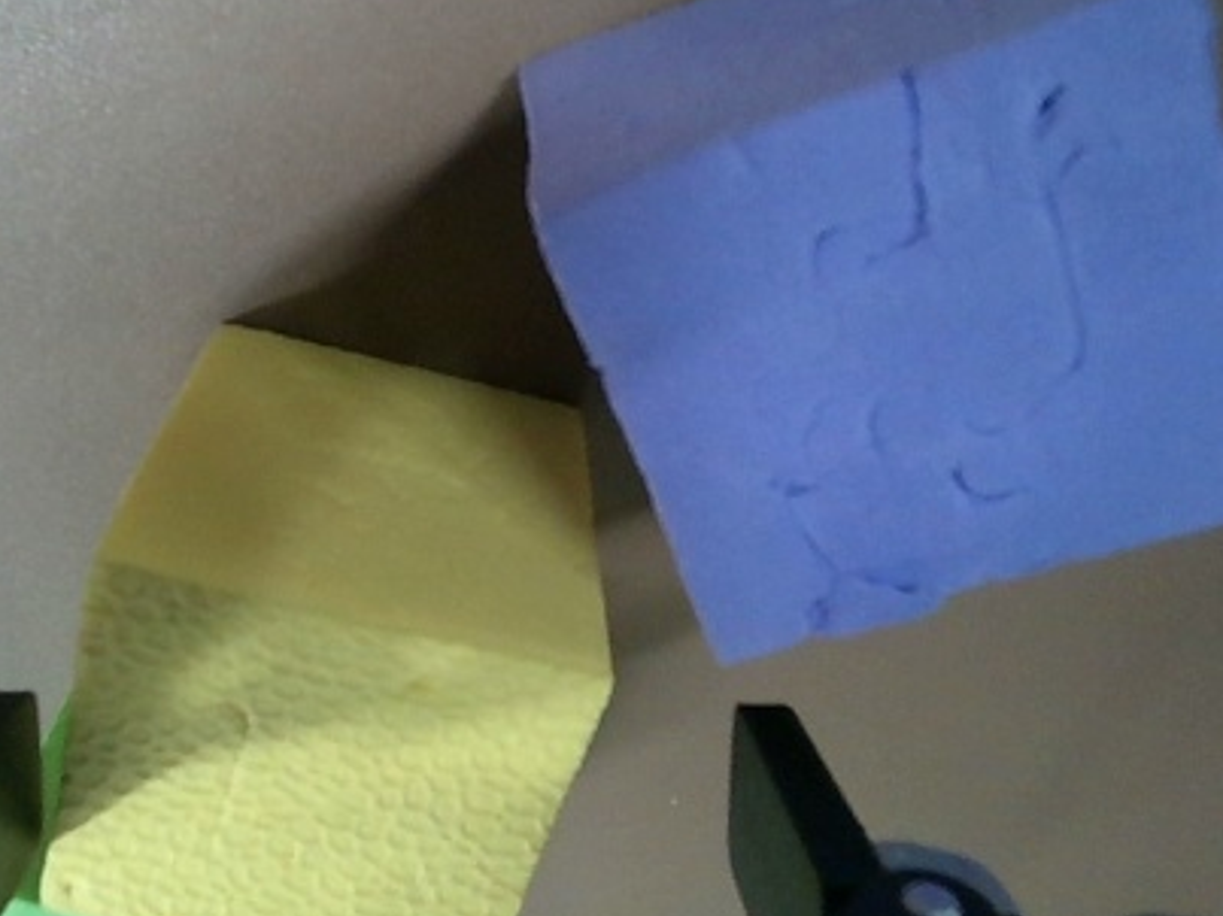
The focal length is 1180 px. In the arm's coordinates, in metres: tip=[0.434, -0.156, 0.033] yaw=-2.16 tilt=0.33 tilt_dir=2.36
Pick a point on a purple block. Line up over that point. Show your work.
Purple block: pixel (887, 207)
Where the gripper would land: (387, 763)
Offset right in the image ≈ 0.053 m
Offset up in the image ≈ 0.088 m
Image right, in the arm's axes = (cos(yaw), sin(yaw)) = (cos(-2.16), sin(-2.16)) = (-0.556, -0.831)
Image up, in the arm's axes = (-sin(yaw), cos(yaw)) = (0.831, -0.556)
Move = offset right · image right + offset up · image up = 0.053 · (-0.556, -0.831) + 0.088 · (0.831, -0.556) = (0.044, -0.093) m
New position = tip + move = (0.434, -0.156) + (0.044, -0.093) = (0.478, -0.249) m
Distance to move = √(0.044² + (-0.093)²) = 0.103 m
Lined up before moving (within 0.02 m)? 0.103 ≥ 0.02, so no
